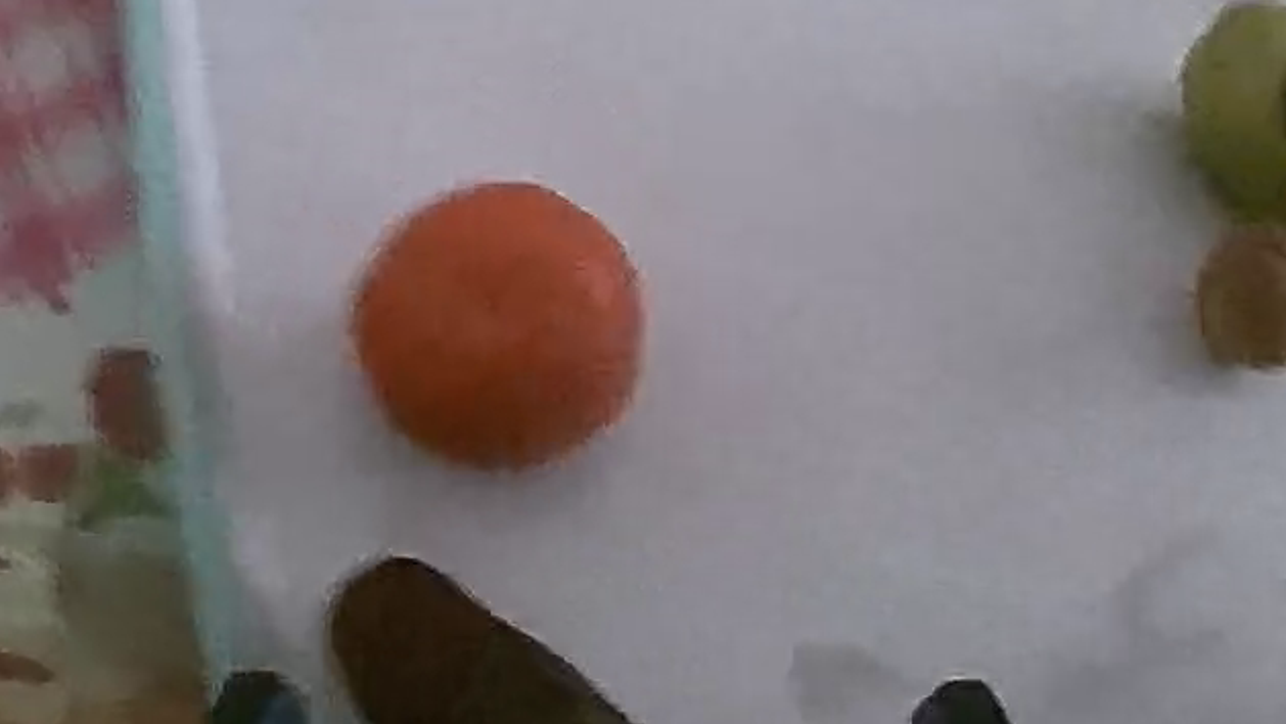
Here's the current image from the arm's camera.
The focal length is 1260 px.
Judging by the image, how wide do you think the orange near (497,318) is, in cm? 3.8 cm.
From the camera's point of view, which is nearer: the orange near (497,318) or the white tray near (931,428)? The orange.
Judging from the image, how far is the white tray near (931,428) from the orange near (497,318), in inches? 3.0 in.
